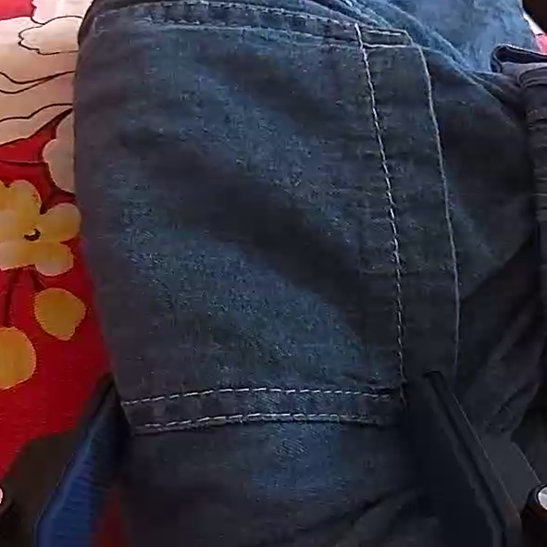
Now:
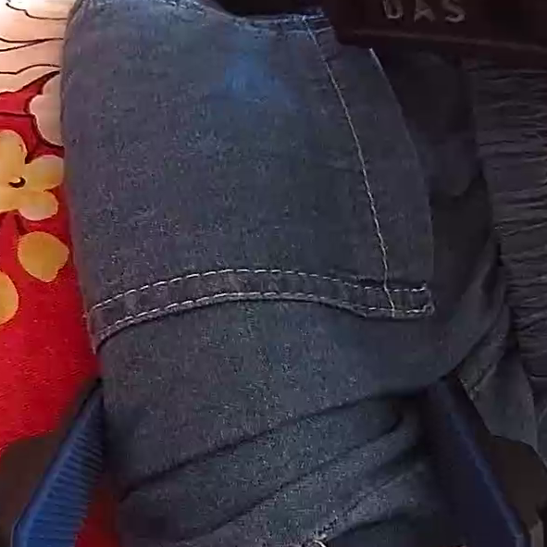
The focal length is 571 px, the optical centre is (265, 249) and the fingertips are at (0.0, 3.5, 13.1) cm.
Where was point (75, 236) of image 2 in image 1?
[92, 280]
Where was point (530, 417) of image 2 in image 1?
out of view
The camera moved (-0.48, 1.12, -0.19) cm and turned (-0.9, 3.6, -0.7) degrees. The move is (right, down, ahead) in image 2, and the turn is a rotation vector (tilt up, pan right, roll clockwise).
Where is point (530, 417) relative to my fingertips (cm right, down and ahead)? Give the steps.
Same point in image 1: out of view, so can't triangulate
Estimated depth ≈ 12.9 cm
Right of the camera ≈ 6.7 cm
Down from the camera ≈ 4.3 cm
Offset = (right, down, depth) − fingertips = (6.7, 4.3, 12.9) − (0.0, 3.5, 13.1) = (6.7, 0.8, -0.2) cm
Is that point where the fingertips would close? no
